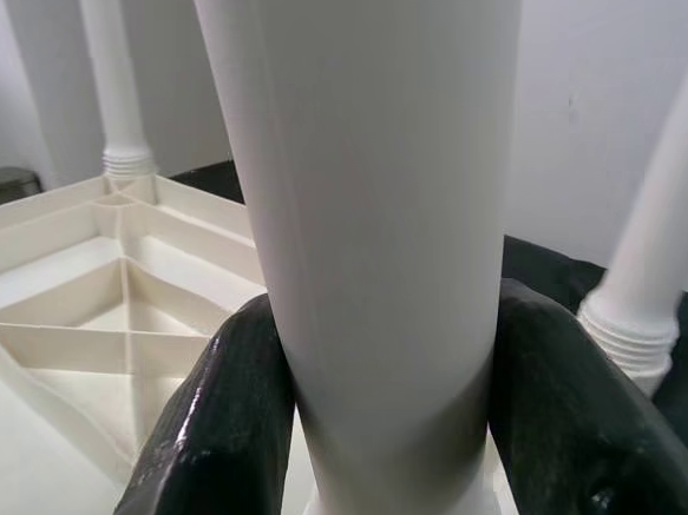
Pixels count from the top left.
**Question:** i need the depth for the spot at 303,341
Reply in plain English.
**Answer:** It's roughly 6.7 centimetres from the lens.

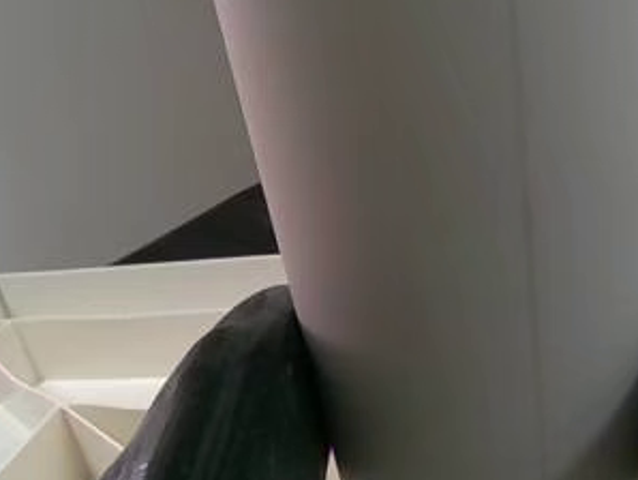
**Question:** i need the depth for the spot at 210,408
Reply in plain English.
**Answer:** It's roughly 7.2 centimetres from the lens.

